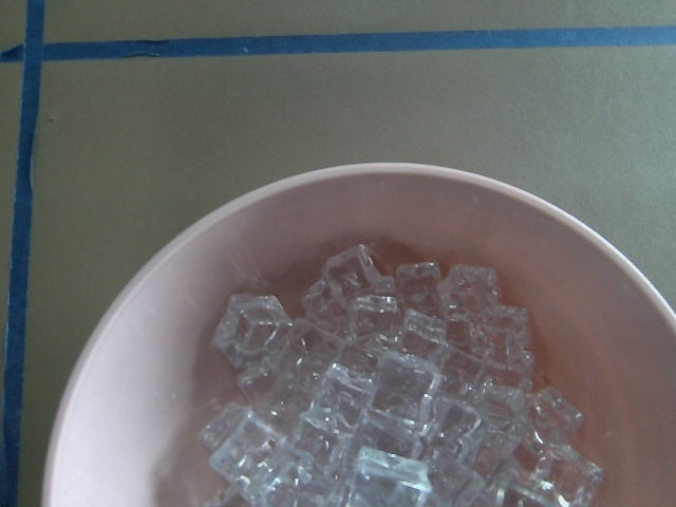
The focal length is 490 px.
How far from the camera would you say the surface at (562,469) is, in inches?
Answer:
7.6
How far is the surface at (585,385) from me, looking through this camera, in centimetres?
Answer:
19.1
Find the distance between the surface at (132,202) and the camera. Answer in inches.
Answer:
9.9
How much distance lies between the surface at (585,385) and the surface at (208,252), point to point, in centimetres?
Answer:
15.2
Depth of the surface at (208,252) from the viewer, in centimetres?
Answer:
16.2
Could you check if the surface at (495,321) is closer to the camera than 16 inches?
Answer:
yes
